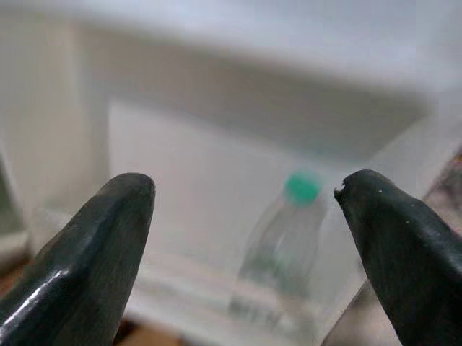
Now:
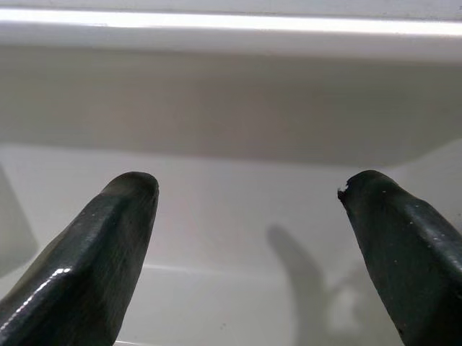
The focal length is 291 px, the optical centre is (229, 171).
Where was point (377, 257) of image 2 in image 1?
on the gripper
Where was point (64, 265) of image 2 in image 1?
on the gripper
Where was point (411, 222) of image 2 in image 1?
on the gripper
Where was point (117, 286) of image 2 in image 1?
on the gripper
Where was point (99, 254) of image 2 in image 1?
on the gripper
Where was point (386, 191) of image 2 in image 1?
on the gripper
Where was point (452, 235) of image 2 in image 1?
on the gripper
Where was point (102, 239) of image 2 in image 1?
on the gripper
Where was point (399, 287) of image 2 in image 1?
on the gripper
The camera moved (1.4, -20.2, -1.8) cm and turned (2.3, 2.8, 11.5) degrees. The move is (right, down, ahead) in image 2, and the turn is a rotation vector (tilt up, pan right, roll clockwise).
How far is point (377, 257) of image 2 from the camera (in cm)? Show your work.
Match in image 1: it moves with the camera, so can't triangulate
Depth by eye ≈ 8.0 cm
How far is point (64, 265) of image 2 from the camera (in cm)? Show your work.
Match in image 1: it moves with the camera, so can't triangulate
Depth by eye ≈ 5.6 cm
